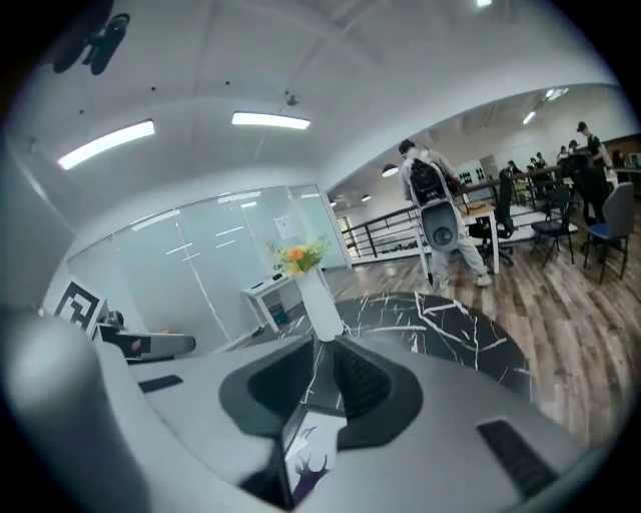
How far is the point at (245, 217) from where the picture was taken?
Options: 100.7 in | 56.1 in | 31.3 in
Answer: 100.7 in
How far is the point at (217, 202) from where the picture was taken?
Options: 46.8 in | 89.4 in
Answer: 89.4 in
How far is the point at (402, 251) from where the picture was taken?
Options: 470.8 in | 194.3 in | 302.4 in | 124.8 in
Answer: 124.8 in
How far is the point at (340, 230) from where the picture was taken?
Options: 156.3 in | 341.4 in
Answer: 156.3 in
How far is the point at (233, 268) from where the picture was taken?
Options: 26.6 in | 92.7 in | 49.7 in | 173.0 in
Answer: 92.7 in
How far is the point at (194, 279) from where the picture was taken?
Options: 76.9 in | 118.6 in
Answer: 76.9 in
